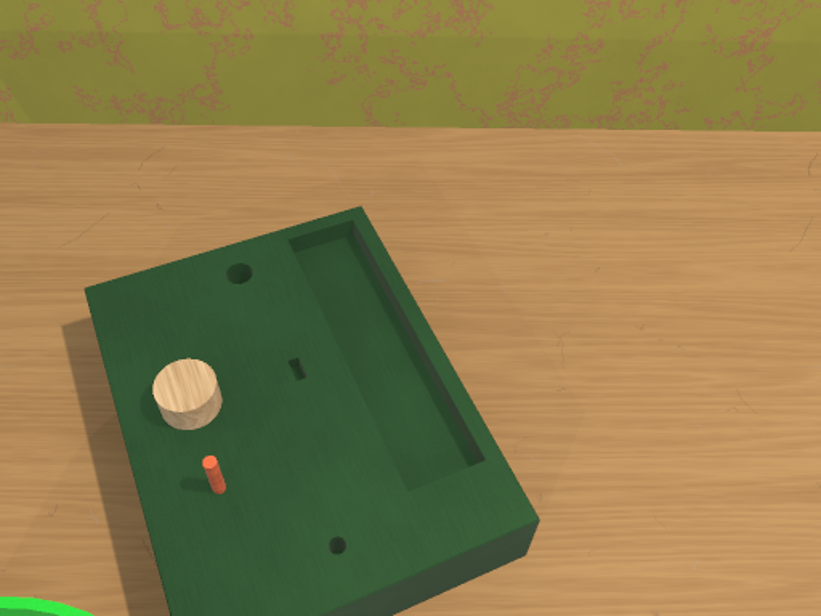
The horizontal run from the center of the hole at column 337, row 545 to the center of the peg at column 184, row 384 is 3 inches.
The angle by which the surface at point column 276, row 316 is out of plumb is 90°.
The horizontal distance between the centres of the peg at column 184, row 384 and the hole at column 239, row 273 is 3 inches.
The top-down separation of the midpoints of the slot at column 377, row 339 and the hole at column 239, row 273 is 3 inches.
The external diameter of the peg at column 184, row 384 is 1 inch.
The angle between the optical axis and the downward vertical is 37°.
